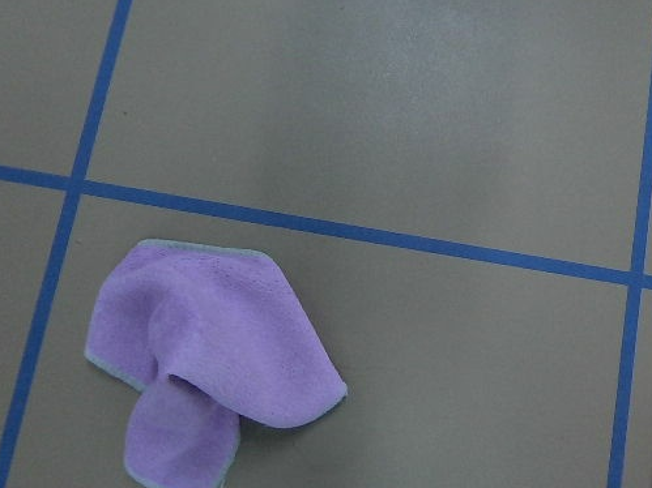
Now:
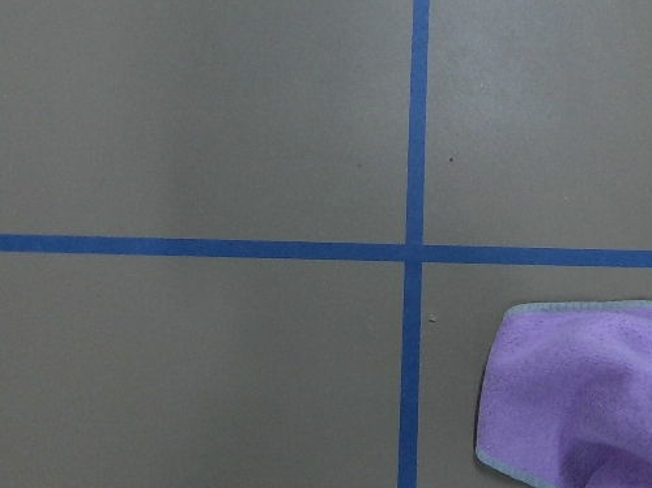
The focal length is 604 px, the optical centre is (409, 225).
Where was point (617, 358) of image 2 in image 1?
[167, 283]
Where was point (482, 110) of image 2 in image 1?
[162, 76]
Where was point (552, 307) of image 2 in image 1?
[178, 245]
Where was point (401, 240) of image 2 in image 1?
[67, 173]
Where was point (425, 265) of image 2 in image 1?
[83, 196]
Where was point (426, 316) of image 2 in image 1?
[74, 237]
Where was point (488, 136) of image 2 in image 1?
[161, 98]
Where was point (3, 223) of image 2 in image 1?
out of view
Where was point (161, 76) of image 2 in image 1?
out of view
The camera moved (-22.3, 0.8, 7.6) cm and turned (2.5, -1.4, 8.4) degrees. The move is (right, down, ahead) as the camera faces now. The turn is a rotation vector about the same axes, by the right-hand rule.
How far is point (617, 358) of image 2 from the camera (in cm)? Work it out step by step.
Match in image 1: (167, 283)
Lens distortion: small
Corrected for the turn = (167, 283) rotated by (-2.5, 1.4, -8.4) degrees = (195, 343)
Parallax in x = 195 - 617 = -422 px
Pixels from centre = 195 - 409 = -214 px
Depth = (focal length * move right - pixels from centre * move ahead) / parallax = (604 * (-22.3) - (-214) * 7.6) / (-422) = (-13469.2 - (-1626.4)) / (-422) = -11842.8 / (-422) = 28.1 cm
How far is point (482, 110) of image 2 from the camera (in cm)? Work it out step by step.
Match in image 1: (162, 76)
Lens distortion: small
Corrected for the turn = (162, 76) rotated by (-2.5, 1.4, -8.4) degrees = (164, 141)
Parallax in x = 164 - 482 = -318 px
Pixels from centre = 164 - 409 = -245 px
Depth = (focal length * move right - pixels from centre * move ahead) / parallax = (604 * (-22.3) - (-245) * 7.6) / (-318) = (-13469.2 - (-1862)) / (-318) = -11607.2 / (-318) = 36.5 cm
